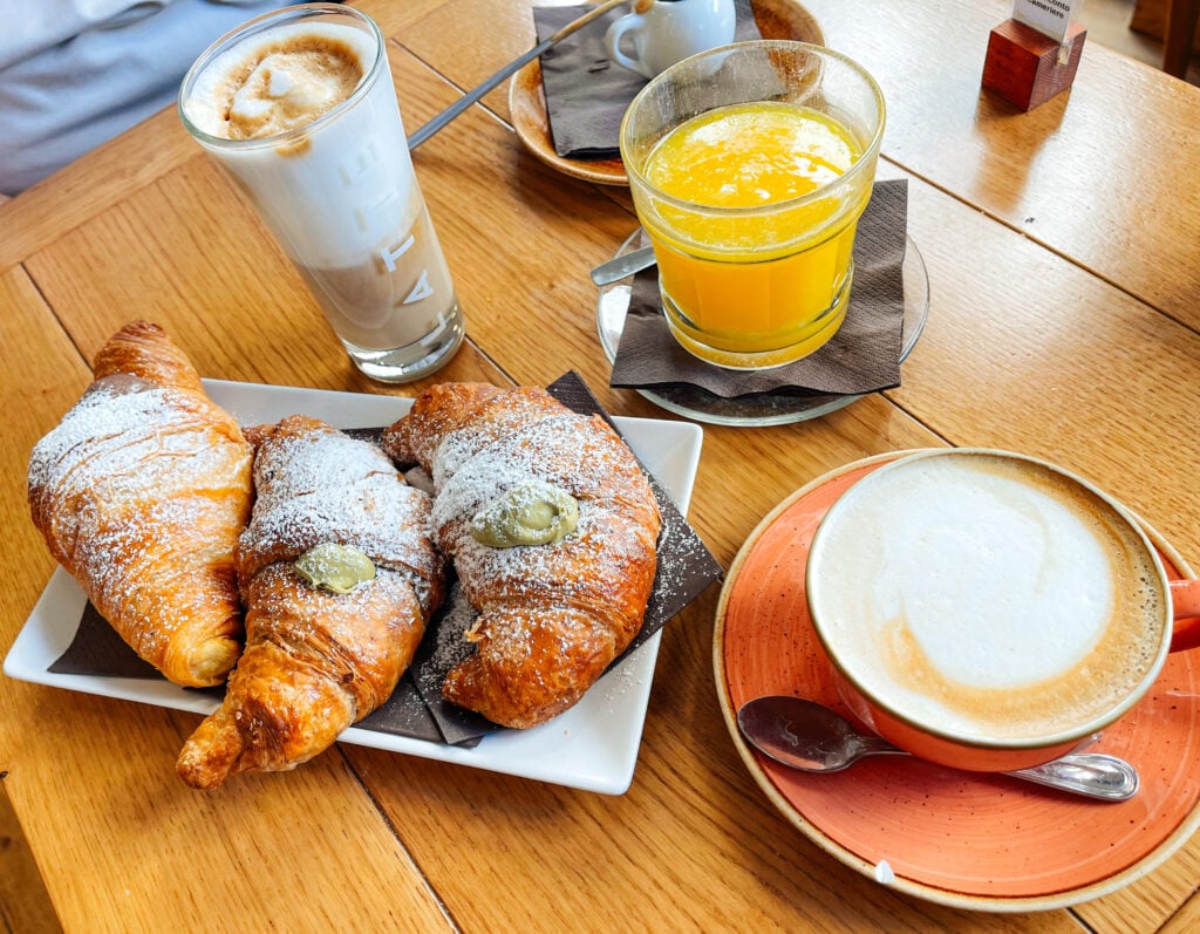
**Need the metal spoon seen at x=846, y=745's length.**
I'd say 12.8 cm.

**Do you know how wide the glass of orange juice seen at x=755, y=193 is?**
I'd say 9.4 cm.

**I'm curious how wide the red wooden block seen at x=1030, y=62 is.**
Probably around 4.5 cm.

**Verify: width of the croissant seen at x=318, y=599 > 4 cm? True or false?**
true

**What's the glass coaster seen at x=762, y=401's width?**
The glass coaster seen at x=762, y=401: about 12.5 cm.

